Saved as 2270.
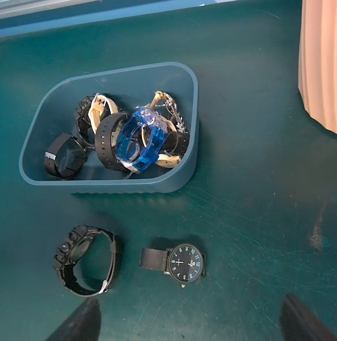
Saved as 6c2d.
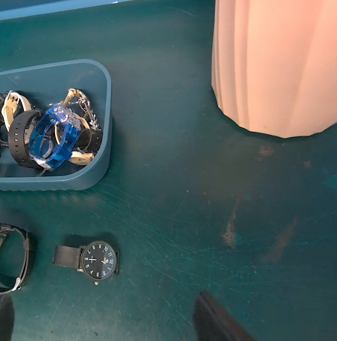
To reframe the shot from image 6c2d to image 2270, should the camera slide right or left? left
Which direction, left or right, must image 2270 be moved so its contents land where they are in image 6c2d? left
